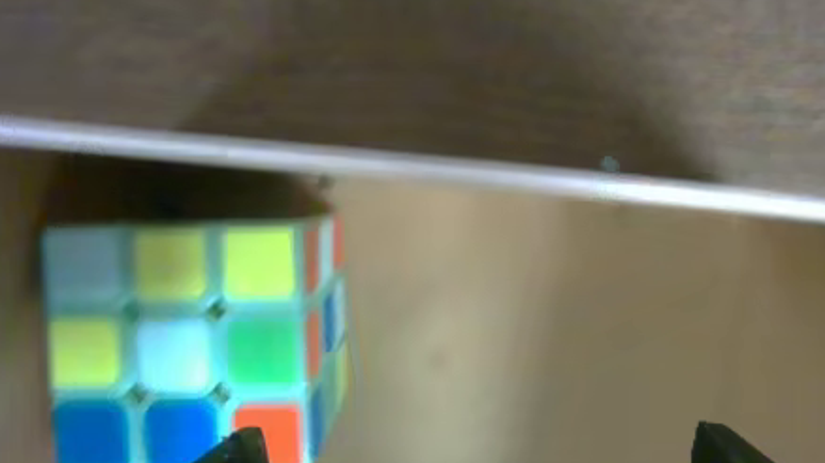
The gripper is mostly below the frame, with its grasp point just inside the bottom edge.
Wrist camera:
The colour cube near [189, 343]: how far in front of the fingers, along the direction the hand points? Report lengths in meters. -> I'd say 0.053 meters.
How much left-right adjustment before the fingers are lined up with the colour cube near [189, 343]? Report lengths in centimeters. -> Looks like 6.8 centimeters left.
